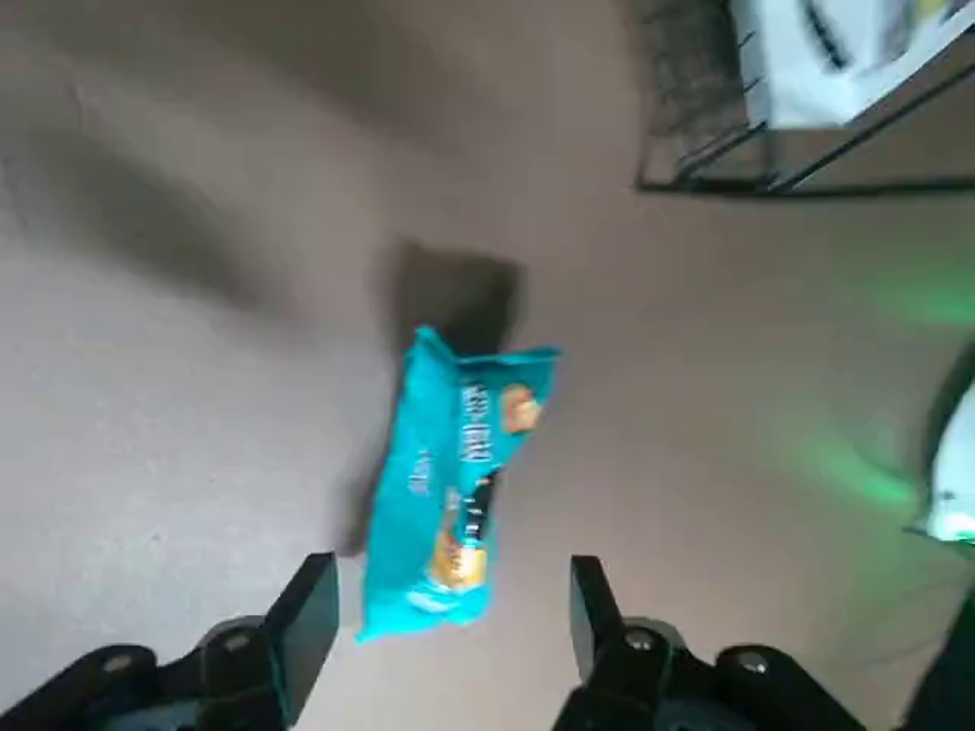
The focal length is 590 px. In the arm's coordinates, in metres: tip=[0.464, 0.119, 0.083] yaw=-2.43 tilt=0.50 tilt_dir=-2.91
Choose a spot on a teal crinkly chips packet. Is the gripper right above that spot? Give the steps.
Teal crinkly chips packet: pixel (454, 482)
Spot straight below the gripper: (378, 455)
Error right in the image ≈ 0.015 m
Error up in the image ≈ 0.005 m (measured parallel to the ground, though from here the point appears below the landing spot)
Image right, in the arm's axes = (cos(yaw), sin(yaw)) = (cos(-2.43), sin(-2.43)) = (-0.757, -0.653)
Image up, in the arm's axes = (-sin(yaw), cos(yaw)) = (0.653, -0.757)
Move = error right × image right + error up × image up = 0.015 × (-0.757, -0.653) + 0.005 × (0.653, -0.757) = (-0.008, -0.014) m
Target = tip + move = (0.464, 0.119) + (-0.008, -0.014) = (0.456, 0.105) m
Distance to move = √((-0.008)² + (-0.014)²) = 0.016 m
Lined up (within 0.02 m)? 0.016 < 0.02, so yes
